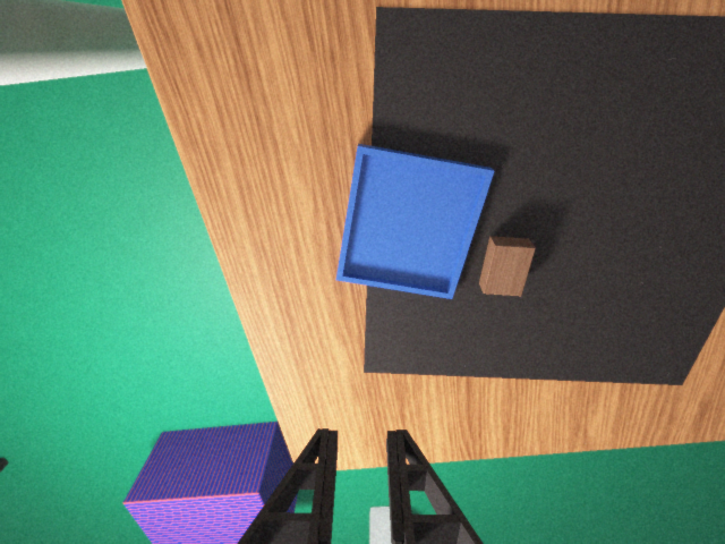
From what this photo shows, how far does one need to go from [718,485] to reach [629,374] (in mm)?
1890

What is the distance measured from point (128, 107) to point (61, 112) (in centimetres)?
18.3

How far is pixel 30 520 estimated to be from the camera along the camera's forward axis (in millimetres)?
2033

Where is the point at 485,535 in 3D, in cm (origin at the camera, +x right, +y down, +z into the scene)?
(58.4, 125.2, 197.2)

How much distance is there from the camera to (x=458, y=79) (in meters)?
0.340

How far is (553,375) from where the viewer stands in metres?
0.491

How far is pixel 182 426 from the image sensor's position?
5.470 feet

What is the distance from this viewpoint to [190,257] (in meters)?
1.289

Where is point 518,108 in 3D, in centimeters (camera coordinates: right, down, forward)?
(13.1, -13.8, 34.9)

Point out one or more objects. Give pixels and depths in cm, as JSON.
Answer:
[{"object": "tray", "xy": [410, 220], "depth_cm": 39.8}, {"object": "block", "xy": [506, 265], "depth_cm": 39.8}]

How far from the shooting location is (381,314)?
1.495 feet

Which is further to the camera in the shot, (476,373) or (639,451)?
(639,451)

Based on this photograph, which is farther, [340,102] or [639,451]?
[639,451]

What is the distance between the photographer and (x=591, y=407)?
0.515 meters

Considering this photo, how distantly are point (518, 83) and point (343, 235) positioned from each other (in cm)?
19.7

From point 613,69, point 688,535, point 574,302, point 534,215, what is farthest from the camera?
point 688,535

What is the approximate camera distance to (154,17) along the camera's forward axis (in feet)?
1.069

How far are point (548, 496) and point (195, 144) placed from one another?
205.2 cm
